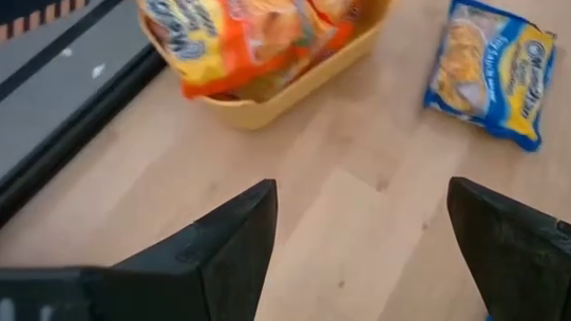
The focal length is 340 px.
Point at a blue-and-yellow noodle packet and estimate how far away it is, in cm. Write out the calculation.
Position in the image: (489, 81)
Opposite edges: (438, 51), (545, 91)
Size in the image = √((545 - 438)² + (91 - 51)²) = 114 px
Physical size ≈ 11.0 cm
Depth = focal length · physical size / size in the image = 340 · 11.0 / 114 = 32.8 cm
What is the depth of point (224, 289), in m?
0.07
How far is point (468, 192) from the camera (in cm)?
9.2
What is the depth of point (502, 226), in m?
0.08
